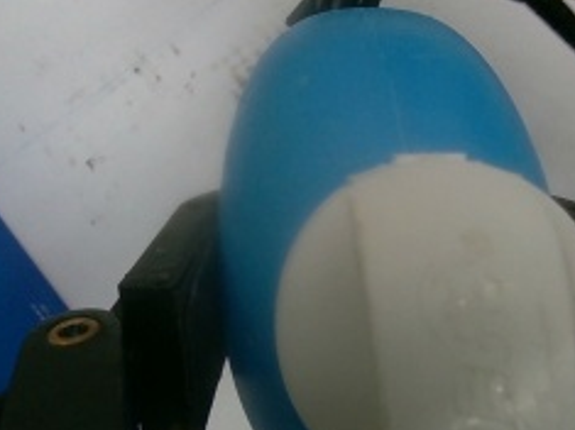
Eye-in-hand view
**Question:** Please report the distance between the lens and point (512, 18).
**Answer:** 37.3 cm.

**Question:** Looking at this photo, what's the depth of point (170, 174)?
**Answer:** 39.3 cm.

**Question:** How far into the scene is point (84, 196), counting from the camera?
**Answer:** 39.8 cm.

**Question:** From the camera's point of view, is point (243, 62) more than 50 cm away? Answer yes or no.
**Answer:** No.

